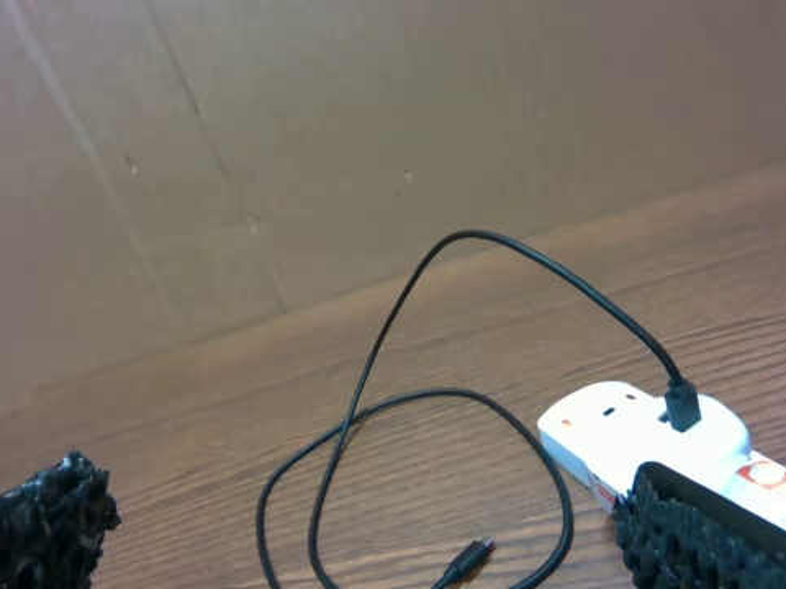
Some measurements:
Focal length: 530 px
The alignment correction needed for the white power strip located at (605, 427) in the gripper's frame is 12.6 cm to the right and 11.7 cm down.
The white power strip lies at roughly 29.0 cm from the camera.
